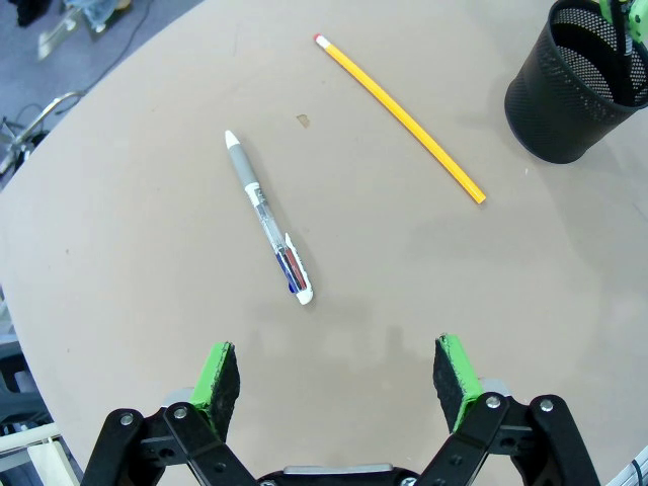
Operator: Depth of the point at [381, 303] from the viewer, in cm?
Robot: About 25 cm
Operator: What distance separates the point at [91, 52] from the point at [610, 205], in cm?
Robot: About 211 cm
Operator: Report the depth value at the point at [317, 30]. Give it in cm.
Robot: About 28 cm
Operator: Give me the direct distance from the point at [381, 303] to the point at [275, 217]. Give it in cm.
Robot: About 10 cm
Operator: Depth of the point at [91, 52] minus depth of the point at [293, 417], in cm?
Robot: About 119 cm
